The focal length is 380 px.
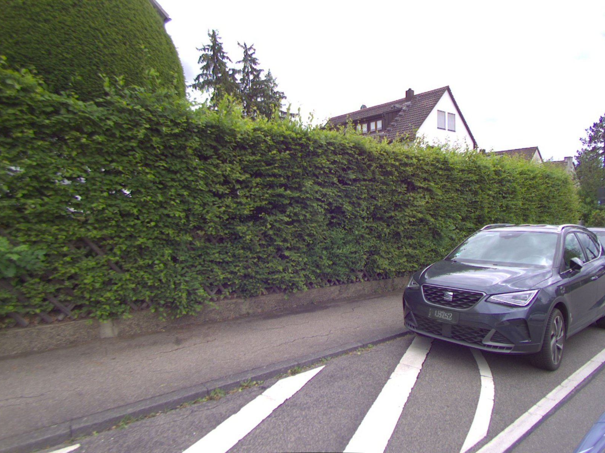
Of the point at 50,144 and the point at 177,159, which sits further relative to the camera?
the point at 177,159

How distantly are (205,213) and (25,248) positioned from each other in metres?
1.95

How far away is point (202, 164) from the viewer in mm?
4936

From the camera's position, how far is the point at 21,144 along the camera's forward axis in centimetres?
377

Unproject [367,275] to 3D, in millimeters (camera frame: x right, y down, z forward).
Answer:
(1300, 941, 7431)

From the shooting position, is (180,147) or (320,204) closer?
(180,147)

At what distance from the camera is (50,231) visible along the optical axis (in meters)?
4.03

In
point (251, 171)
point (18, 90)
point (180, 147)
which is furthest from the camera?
point (251, 171)

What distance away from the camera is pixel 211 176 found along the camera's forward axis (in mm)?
5027

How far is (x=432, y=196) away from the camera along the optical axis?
28.1 ft

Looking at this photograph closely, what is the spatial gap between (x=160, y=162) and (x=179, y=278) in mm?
1453

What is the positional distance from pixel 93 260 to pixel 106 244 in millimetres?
209

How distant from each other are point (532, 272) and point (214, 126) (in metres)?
4.15

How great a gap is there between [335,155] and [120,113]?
3.23 meters

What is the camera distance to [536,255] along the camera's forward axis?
6.22m

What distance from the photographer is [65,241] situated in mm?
4192

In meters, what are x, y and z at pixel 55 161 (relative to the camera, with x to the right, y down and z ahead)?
(-2.52, -0.64, 3.93)

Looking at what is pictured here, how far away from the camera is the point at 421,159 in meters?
7.60

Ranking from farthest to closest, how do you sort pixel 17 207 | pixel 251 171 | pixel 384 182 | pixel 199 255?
pixel 384 182 > pixel 251 171 > pixel 199 255 > pixel 17 207

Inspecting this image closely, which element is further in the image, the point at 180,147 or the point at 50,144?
the point at 180,147

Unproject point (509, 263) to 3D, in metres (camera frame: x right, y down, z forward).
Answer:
(2.49, 0.43, 4.41)

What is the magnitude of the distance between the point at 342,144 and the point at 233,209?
225 cm

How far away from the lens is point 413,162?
748 cm
